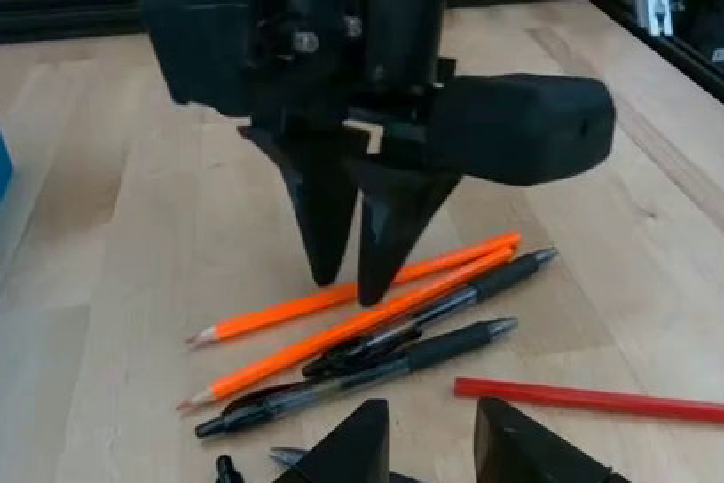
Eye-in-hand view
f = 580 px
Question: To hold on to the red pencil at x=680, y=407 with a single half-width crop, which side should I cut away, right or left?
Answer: left

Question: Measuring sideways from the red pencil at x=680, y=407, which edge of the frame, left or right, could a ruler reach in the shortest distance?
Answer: right

